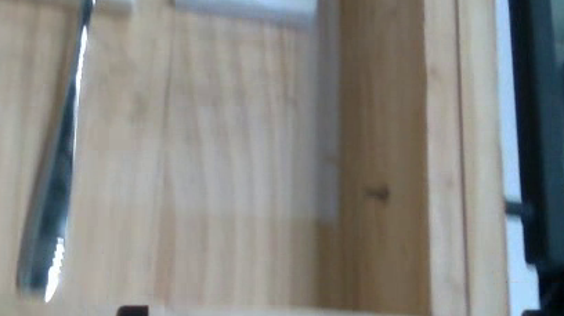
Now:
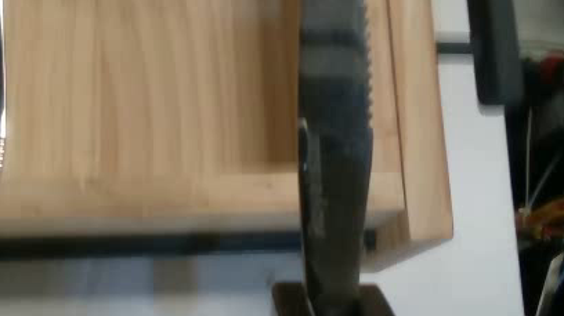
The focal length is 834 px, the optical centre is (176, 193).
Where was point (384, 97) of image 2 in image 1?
[455, 256]
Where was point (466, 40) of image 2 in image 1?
[518, 201]
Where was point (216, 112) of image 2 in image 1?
[270, 242]
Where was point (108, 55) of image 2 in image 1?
[171, 177]
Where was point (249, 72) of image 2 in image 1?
[304, 206]
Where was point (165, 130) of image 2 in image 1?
[220, 255]
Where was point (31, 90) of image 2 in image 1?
[94, 204]
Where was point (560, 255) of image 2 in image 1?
out of view
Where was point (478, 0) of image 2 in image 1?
[532, 165]
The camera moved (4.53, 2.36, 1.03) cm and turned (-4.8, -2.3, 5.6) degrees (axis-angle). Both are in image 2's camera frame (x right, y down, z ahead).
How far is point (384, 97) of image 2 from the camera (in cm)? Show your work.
Same point in image 1: (455, 256)
Lens distortion: small
Corrected for the turn = (455, 256) rotated by (4.8, 2.3, -5.6) degrees = (494, 157)
Shift in x = 494 - 384 = 110 px
Pixels from centre = 494 - 176 = 318 px
Depth = (focal length * move right - pixels from centre * move ahead) / shift = (834 * 4.53 - 318 * 1.03) / 110 = (3778.02 - 327.54) / 110 = 3450.48 / 110 = 31.4 cm
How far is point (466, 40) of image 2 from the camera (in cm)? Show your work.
Same point in image 1: (518, 201)
Lens distortion: small
Corrected for the turn = (518, 201) rotated by (4.8, 2.3, -5.6) degrees = (555, 95)
Shift in x = 555 - 466 = 89 px
Pixels from centre = 555 - 176 = 379 px
Depth = (focal length * move right - pixels from centre * move ahead) / shift = (834 * 4.53 - 379 * 1.03) / 89 = (3778.02 - 390.37) / 89 = 3387.65 / 89 = 38.1 cm
